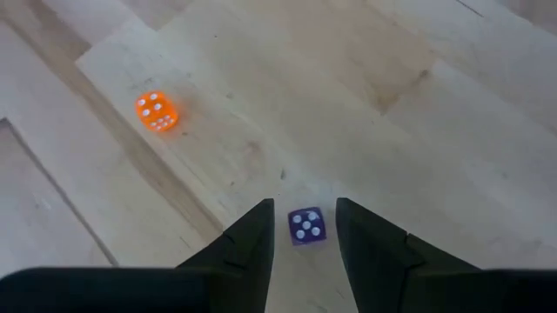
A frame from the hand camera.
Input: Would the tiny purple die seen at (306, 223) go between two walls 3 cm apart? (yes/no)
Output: yes
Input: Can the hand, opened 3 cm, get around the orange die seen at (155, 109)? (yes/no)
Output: yes
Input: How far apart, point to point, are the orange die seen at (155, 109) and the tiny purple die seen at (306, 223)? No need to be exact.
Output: roughly 9 cm
